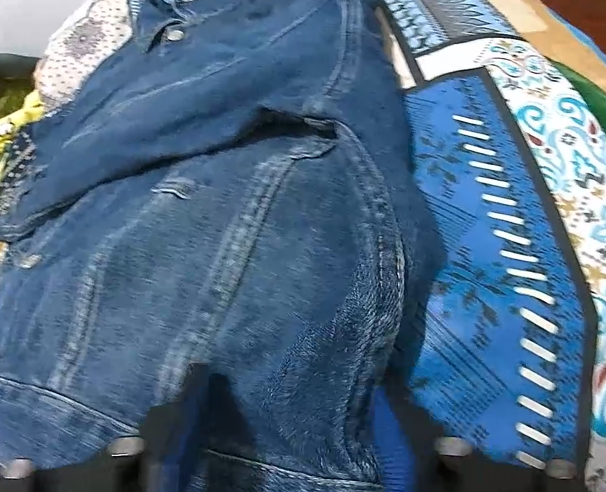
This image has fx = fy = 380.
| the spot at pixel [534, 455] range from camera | 87 mm |
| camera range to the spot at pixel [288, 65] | 215 mm |
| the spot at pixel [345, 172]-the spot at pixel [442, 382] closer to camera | the spot at pixel [442, 382] |
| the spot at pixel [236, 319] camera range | 121 mm |
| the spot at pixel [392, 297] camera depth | 112 mm |
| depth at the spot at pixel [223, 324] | 121 mm |
